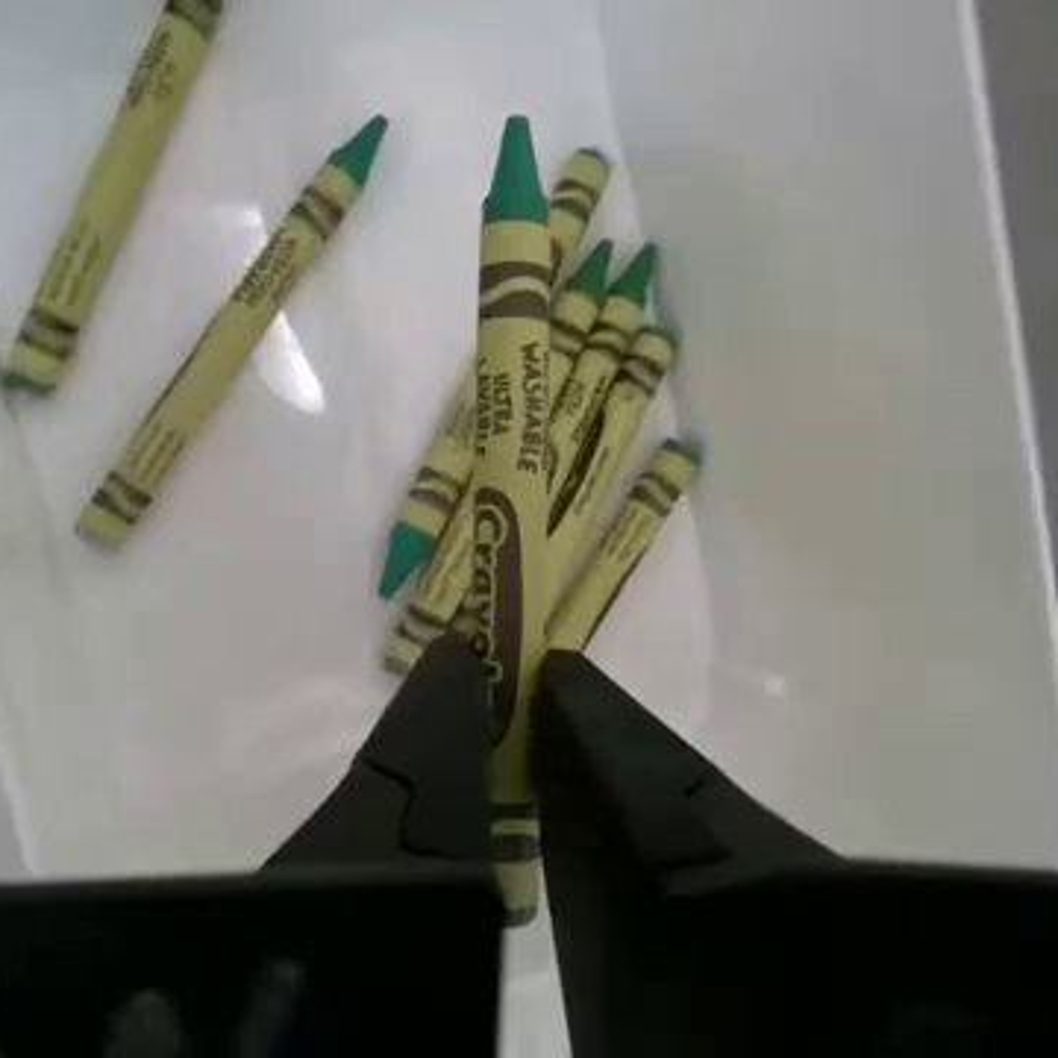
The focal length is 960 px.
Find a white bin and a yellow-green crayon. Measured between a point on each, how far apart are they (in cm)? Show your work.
White bin: at (836, 642), depth ≈ 17.0 cm
Yellow-green crayon: at (204, 383), depth ≈ 16.9 cm
Gap across the image ≈ 12.2 cm
Depth gap = 17.0 - 16.9 = 0.1 cm
Distance = sqrt(gap across the image^2 + depth gap^2) = sqrt(12.2^2 + 0.1^2) = 12.2 cm
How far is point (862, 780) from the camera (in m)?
0.165
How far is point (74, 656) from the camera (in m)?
0.171
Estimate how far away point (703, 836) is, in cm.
6.4
